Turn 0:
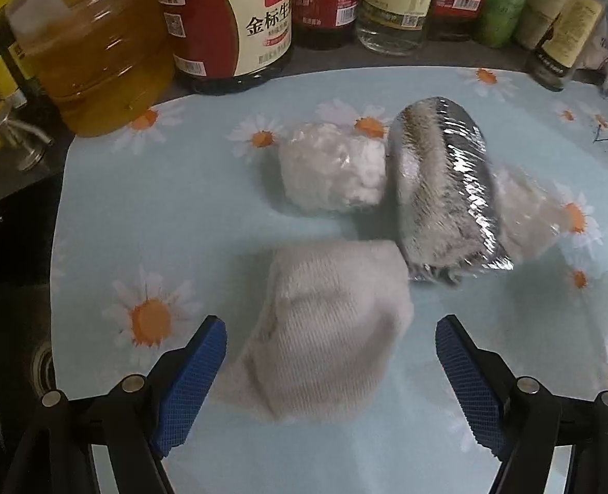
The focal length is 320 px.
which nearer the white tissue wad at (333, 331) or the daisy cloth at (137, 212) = the white tissue wad
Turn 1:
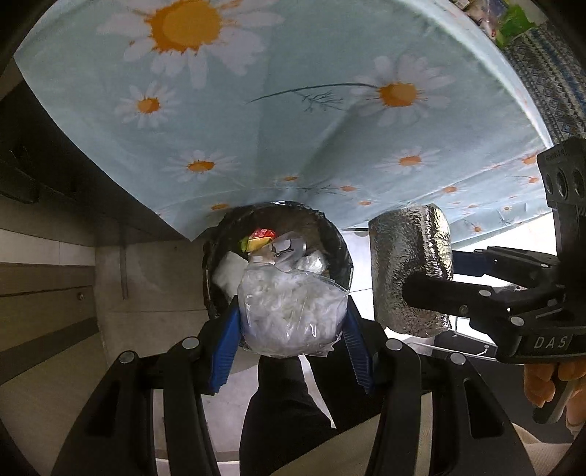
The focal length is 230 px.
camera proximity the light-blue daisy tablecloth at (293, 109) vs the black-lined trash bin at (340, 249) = the light-blue daisy tablecloth
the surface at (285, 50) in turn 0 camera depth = 21.5cm
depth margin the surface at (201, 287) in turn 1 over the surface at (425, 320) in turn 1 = 67.5cm
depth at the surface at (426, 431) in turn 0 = 14.1cm
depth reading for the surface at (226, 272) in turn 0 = 17.4cm
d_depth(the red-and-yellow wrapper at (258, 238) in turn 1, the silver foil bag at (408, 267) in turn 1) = 30.1cm
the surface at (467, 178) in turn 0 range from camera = 13.0cm
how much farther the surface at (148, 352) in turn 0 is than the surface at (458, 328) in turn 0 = 6.1cm
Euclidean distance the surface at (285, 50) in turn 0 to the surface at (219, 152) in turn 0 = 9.8cm
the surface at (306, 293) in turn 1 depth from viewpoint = 10.0cm
